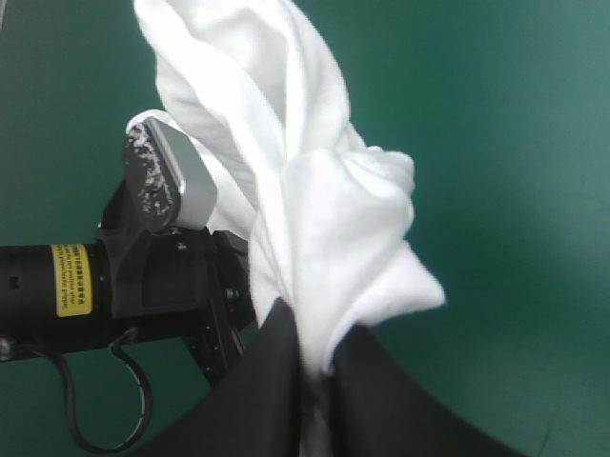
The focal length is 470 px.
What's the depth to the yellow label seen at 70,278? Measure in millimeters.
241mm
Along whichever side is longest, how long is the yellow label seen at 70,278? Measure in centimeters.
3.9cm
